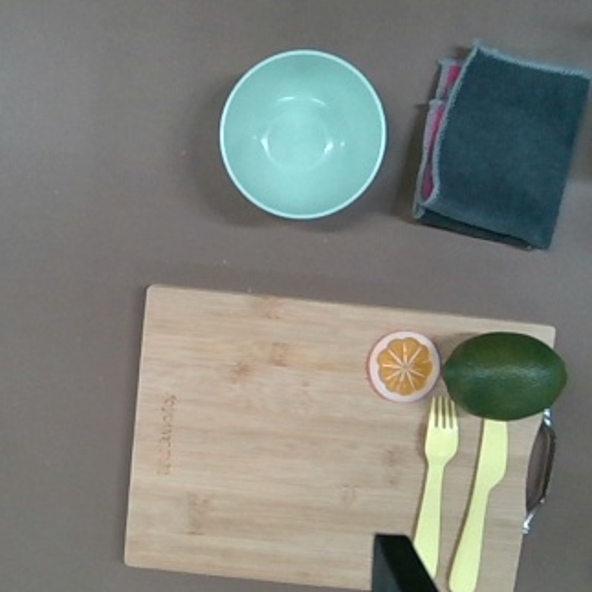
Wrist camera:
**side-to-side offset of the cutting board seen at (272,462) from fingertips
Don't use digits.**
sixty millimetres to the right

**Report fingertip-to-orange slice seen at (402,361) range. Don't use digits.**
four hundred thirty-five millimetres

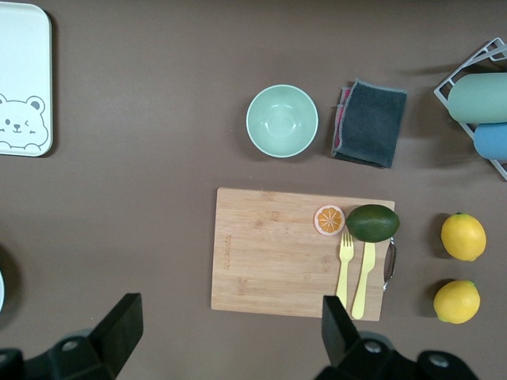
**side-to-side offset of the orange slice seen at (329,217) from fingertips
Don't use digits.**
one hundred fifty-two millimetres to the right

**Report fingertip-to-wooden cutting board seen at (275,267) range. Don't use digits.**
four hundred thirty-three millimetres

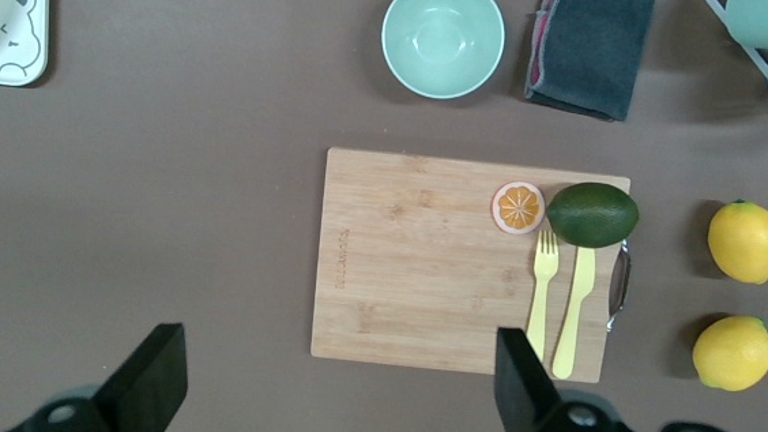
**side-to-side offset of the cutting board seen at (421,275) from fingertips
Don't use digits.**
sixty millimetres to the right

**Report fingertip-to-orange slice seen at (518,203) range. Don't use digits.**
four hundred thirty-seven millimetres

